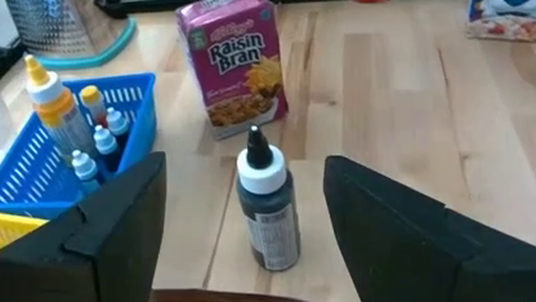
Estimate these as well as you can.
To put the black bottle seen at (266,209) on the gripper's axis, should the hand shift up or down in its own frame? You'd move down.
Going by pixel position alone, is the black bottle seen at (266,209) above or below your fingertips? The black bottle seen at (266,209) appears below the fingertips in the picture.
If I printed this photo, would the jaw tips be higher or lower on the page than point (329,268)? In the photo, the jaw tips appear higher than point (329,268).
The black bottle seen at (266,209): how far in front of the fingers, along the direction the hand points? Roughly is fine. 11 cm ahead.
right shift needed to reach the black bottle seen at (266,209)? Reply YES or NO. YES
